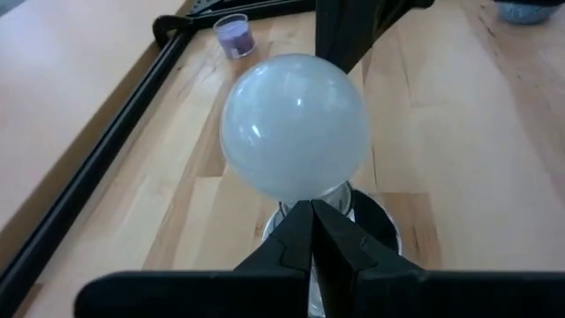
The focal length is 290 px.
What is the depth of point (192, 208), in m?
0.262
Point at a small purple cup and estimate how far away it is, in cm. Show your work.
Position in the image: (235, 35)
Opposite edges: (219, 41), (250, 30)
Size in the image = √((250 - 219)² + (41 - 30)²) = 33 px
Real size ≈ 4.6 cm
Distance from the camera = focal length × real size / size in the image = 290 × 4.6 / 33 = 40.4 cm
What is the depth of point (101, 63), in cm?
50.5
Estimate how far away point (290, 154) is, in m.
0.109
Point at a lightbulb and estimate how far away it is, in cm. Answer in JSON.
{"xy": [294, 125], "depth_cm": 10.8}
